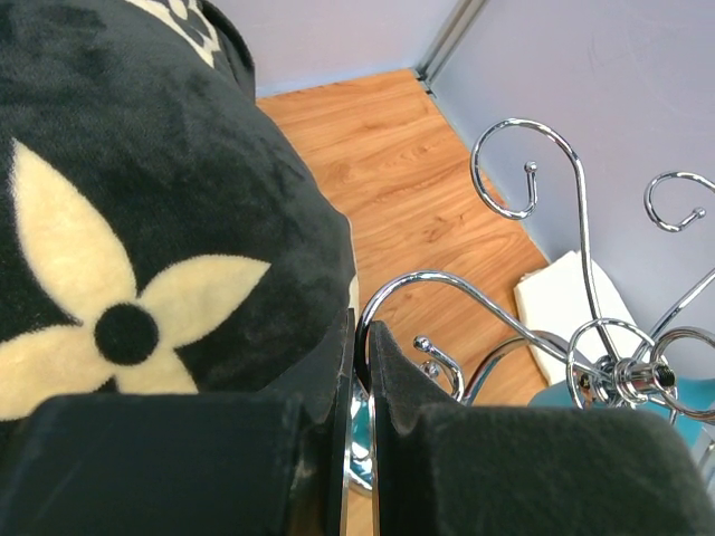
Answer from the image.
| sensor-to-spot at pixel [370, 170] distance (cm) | 62.3 |
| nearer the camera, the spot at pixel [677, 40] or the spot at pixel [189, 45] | spot at pixel [189, 45] |
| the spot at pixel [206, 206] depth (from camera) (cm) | 24.9 |
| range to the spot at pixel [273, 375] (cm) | 30.9 |
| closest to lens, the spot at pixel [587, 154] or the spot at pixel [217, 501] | spot at pixel [217, 501] |
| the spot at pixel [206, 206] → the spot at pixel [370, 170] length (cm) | 40.1 |
